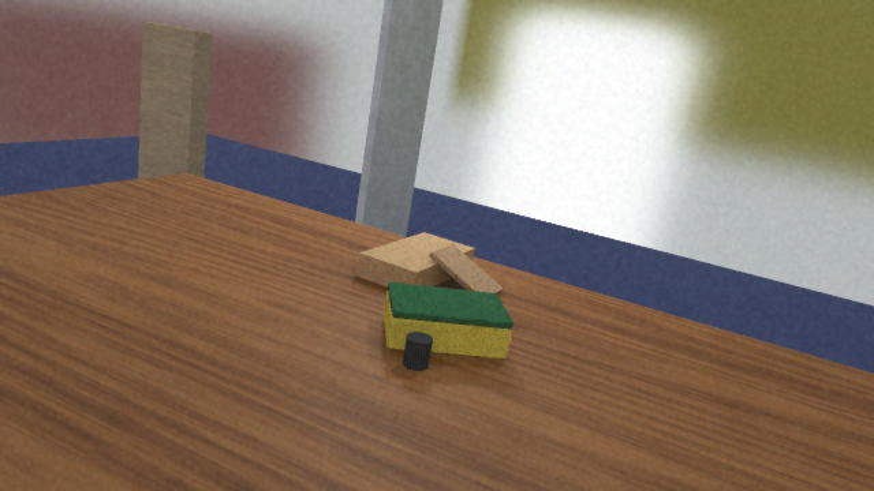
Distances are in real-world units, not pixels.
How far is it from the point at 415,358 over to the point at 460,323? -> 4.9 centimeters
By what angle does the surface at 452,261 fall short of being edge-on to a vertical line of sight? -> 66°
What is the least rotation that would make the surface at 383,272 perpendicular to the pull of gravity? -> 90°
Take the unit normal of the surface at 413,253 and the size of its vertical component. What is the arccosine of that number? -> 0°
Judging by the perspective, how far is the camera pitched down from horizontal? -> 16°
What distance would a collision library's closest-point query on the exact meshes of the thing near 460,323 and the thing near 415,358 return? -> 1.0 centimeters
